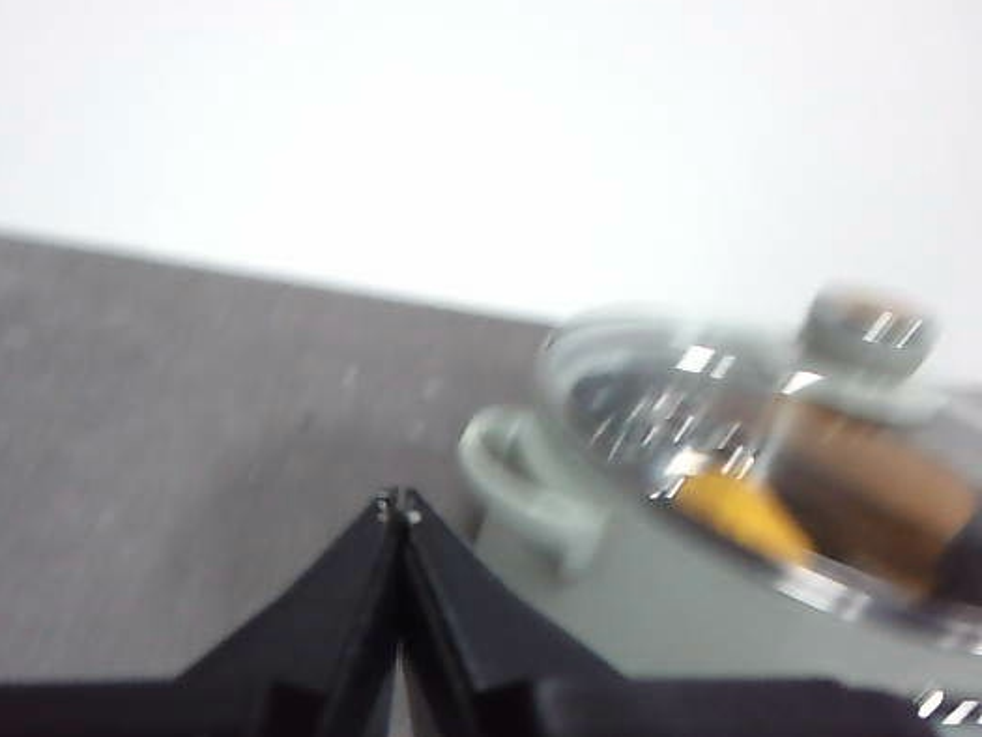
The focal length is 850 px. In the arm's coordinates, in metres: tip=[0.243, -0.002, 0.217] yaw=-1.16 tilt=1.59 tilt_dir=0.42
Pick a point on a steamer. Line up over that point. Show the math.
Steamer: pixel (663, 571)
Where the gripper would land: below the image
Gap right in the image ≈ 0.103 m
Gap up in the image ≈ 0.124 m
Image right, in the arm's axes = (cos(yaw), sin(yaw)) = (cos(-1.16), sin(-1.16)) = (0.399, -0.917)
Image up, in the arm's axes = (-sin(yaw), cos(yaw)) = (0.917, 0.399)
Move = gap right × image right + gap up × image up = 0.103 × (0.399, -0.917) + 0.124 × (0.917, 0.399) = (0.155, -0.045) m
Target = tip + move = (0.243, -0.002) + (0.155, -0.045) = (0.398, -0.047) m
Distance to move = √(0.155² + (-0.045)²) = 0.161 m
Lined up already (within 0.02 m)? 0.161 ≥ 0.02, so no
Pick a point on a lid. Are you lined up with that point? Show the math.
Lid: pixel (722, 408)
Where the gripper would land: below the image
Gap right in the image ≈ 0.187 m
Gap up in the image ≈ 0.294 m
Image right, in the arm's axes = (cos(yaw), sin(yaw)) = (cos(-1.16), sin(-1.16)) = (0.399, -0.917)
Image up, in the arm's axes = (-sin(yaw), cos(yaw)) = (0.917, 0.399)
Move = gap right × image right + gap up × image up = 0.187 × (0.399, -0.917) + 0.294 × (0.917, 0.399) = (0.344, -0.054) m
Target = tip + move = (0.243, -0.002) + (0.344, -0.054) = (0.587, -0.056) m
Distance to move = √(0.344² + (-0.054)²) = 0.348 m
Lined up (within 0.02 m)? 0.348 ≥ 0.02, so no
